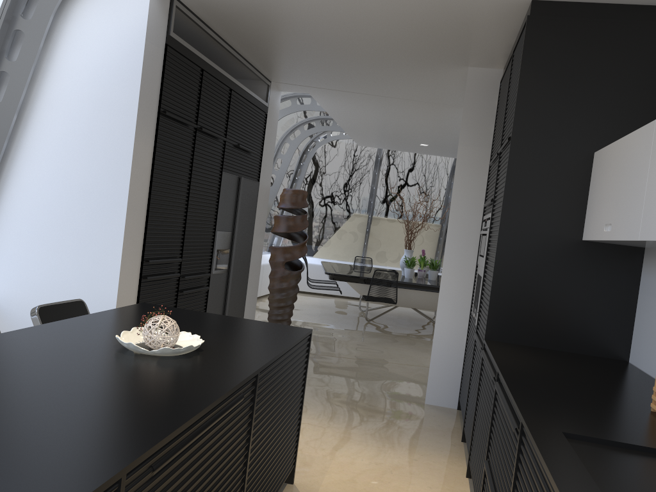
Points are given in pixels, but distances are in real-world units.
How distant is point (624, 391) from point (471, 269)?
7.76ft

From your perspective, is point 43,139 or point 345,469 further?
point 43,139

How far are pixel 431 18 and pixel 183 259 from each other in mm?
2636

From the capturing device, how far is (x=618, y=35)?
328cm

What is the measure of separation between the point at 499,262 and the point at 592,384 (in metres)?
1.01

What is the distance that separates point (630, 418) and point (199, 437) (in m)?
1.54

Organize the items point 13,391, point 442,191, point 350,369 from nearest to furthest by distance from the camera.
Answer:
point 13,391 → point 350,369 → point 442,191

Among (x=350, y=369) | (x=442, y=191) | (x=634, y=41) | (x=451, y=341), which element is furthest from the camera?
(x=442, y=191)

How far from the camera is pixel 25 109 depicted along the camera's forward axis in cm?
393

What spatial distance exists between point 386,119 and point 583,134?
4.32 metres

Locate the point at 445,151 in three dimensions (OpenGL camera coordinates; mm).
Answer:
(1972, 1585, -9529)

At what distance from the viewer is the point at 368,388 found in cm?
516

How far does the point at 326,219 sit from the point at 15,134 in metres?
8.09

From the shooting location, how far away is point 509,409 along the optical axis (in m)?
2.21

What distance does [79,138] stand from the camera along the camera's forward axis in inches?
151

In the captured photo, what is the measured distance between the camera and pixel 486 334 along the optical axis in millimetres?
3433

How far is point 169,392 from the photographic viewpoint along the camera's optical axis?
5.72ft

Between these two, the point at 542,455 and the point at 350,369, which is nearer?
the point at 542,455

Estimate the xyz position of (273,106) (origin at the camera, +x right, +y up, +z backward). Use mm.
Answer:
(-613, 1560, -6361)

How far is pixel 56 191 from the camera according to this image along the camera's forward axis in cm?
389

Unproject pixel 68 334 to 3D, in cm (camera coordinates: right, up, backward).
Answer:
(-106, -36, -232)

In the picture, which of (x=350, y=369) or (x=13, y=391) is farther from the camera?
(x=350, y=369)

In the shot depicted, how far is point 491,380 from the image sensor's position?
294 centimetres
